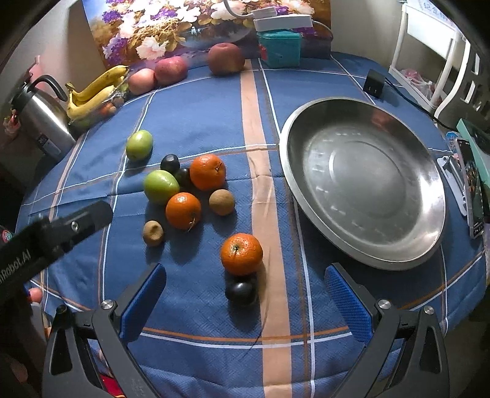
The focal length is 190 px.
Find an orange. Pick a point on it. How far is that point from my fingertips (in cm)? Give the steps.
Where the fingertips would meet: at (245, 262), depth ≈ 12.9 cm
Orange: at (240, 253), depth ≈ 14.8 cm
Ahead = object depth - fingertip depth = 14.8 - 12.9 = 1.9 cm
Right of the fingertips ≈ -0.4 cm
Down from the fingertips ≈ -0.2 cm
Total distance = sqrt(ahead^2 + right^2 + down^2) = sqrt(1.9^2 + (-0.4)^2 + (-0.2)^2) = 2.0 cm
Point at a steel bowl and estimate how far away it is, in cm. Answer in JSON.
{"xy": [359, 173], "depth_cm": 19.5}
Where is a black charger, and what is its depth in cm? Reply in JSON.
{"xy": [375, 80], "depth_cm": 22.4}
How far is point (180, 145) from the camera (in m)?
0.242
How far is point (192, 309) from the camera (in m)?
0.158
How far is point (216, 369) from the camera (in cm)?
12.9
